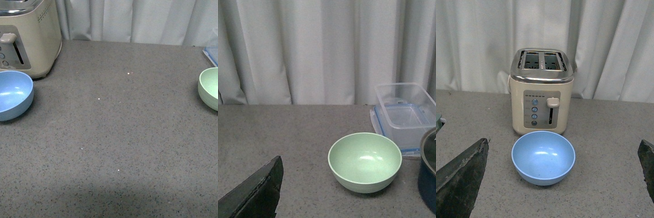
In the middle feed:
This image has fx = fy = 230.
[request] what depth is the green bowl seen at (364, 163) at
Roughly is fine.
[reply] 46 cm.
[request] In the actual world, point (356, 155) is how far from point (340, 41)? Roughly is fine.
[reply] 30 cm.
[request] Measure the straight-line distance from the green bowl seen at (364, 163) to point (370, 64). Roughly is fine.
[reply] 29 cm.
